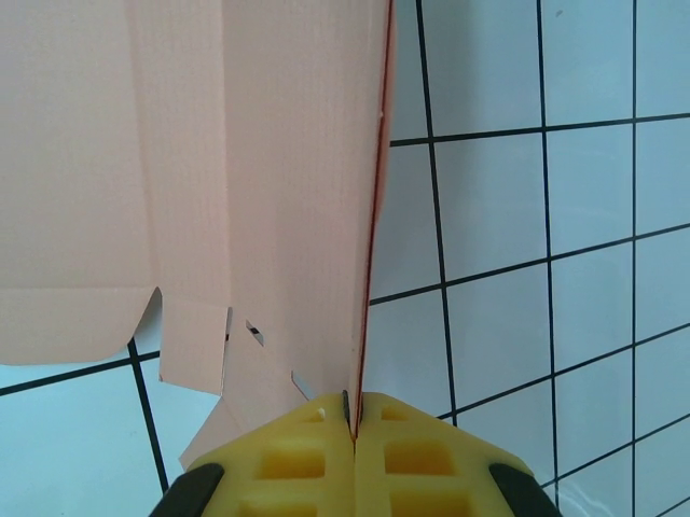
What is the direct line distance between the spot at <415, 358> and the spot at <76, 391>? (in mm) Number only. 206
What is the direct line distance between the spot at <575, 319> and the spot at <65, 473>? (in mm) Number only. 372
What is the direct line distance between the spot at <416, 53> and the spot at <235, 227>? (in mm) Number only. 169
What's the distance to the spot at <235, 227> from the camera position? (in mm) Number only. 197
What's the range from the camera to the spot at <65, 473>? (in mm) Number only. 224
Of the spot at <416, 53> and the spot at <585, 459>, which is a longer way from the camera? spot at <585, 459>
